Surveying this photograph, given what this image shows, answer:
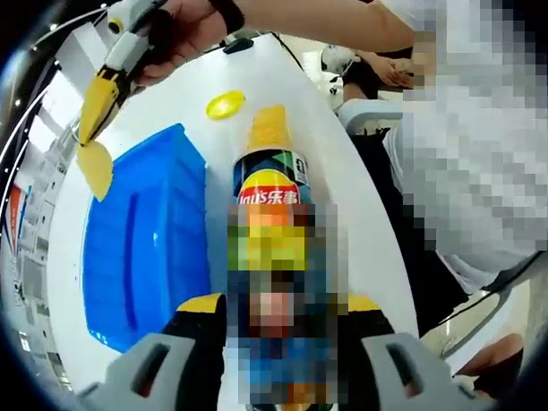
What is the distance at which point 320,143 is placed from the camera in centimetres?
21.4

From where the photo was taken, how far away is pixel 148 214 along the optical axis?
0.22 m

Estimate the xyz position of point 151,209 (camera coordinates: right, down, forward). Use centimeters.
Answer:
(-17.1, 0.5, 22.3)

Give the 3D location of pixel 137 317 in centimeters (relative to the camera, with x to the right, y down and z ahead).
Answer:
(-18.1, 14.6, 16.5)

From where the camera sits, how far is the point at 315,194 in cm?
18.8

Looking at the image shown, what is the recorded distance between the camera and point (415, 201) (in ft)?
0.65

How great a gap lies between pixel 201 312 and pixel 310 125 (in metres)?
0.23

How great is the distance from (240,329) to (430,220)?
24.0cm

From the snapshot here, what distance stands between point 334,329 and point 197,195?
0.590 ft

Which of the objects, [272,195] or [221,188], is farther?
[221,188]

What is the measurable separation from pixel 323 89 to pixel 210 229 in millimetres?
1498

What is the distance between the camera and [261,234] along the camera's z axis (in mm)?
102

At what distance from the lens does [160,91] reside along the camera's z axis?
41.7 cm

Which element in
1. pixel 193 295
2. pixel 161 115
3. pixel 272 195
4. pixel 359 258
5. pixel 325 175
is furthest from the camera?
pixel 161 115

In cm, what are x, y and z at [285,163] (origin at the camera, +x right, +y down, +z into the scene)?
(0.7, -2.8, 12.4)

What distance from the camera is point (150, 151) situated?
0.19 m

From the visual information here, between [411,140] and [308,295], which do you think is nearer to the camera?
[308,295]

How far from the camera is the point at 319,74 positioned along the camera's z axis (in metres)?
1.21

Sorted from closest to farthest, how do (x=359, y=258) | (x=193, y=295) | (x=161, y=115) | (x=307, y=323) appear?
(x=307, y=323) < (x=193, y=295) < (x=359, y=258) < (x=161, y=115)

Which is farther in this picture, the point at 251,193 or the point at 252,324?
the point at 251,193

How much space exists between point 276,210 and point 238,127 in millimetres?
195

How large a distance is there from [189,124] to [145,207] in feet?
0.54

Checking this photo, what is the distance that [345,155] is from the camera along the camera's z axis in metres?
0.20
